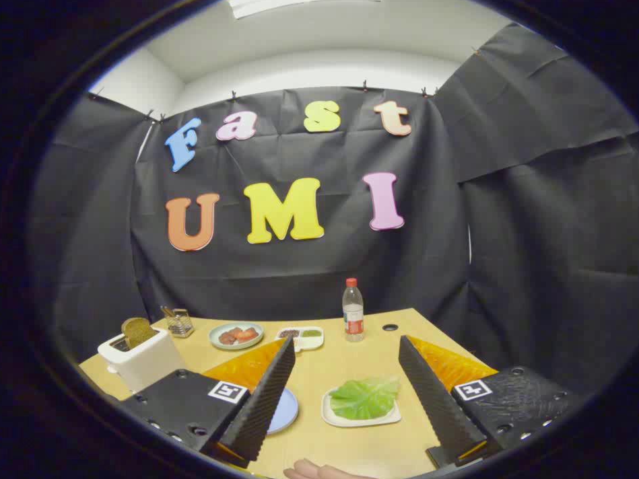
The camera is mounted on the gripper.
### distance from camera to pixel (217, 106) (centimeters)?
approximately 100.1 centimeters

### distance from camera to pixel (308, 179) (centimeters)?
approximately 98.4 centimeters

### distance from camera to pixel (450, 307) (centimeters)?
approximately 90.0 centimeters

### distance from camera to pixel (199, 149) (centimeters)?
approximately 98.9 centimeters

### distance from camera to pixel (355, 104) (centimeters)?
approximately 100.7 centimeters

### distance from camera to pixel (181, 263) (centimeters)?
approximately 93.1 centimeters

